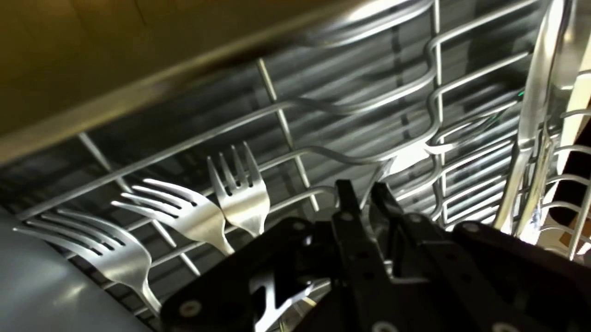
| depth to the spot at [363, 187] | 23.2 cm |
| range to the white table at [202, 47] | not in frame |
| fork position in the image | [199, 224] |
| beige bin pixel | not in frame |
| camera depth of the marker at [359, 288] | not in view |
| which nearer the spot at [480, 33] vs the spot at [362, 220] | the spot at [362, 220] |
